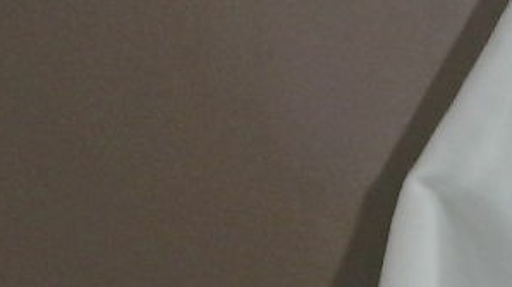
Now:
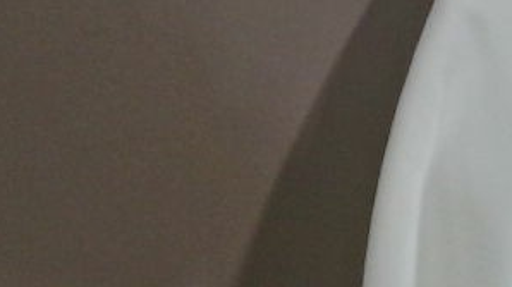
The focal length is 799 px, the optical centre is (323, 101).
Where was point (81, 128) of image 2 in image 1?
[136, 193]
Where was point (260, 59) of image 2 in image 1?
[327, 123]
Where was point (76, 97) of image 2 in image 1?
[132, 160]
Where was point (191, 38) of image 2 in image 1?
[255, 100]
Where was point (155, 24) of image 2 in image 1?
[218, 84]
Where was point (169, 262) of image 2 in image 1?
out of view
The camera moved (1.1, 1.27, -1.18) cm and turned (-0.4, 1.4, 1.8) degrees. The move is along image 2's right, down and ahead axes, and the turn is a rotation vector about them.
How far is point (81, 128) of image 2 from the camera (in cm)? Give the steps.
Same point in image 1: (136, 193)
Lens distortion: small
Corrected for the turn = (136, 193) rotated by (0.4, -1.4, -1.8) degrees = (118, 194)
Shift in y = 194 - 128 = 66 px
Pixels from centre = 194 - 101 = 93 px
Depth = (focal length * move down - pixels from centre * move ahead) / shift = (799 * 1.27 - 93 * (-1.18)) / 66 = (1014.73 - (-109.74)) / 66 = 1124.47 / 66 = 17.0 cm
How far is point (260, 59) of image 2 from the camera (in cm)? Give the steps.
Same point in image 1: (327, 123)
Lens distortion: small
Corrected for the turn = (327, 123) rotated by (0.4, -1.4, -1.8) degrees = (308, 118)
Shift in y = 118 - 59 = 59 px
Pixels from centre = 118 - 101 = 17 px
Depth = (focal length * move down - pixels from centre * move ahead) / shift = (799 * 1.27 - 17 * (-1.18)) / 59 = (1014.73 - (-20.06)) / 59 = 1034.79 / 59 = 17.5 cm
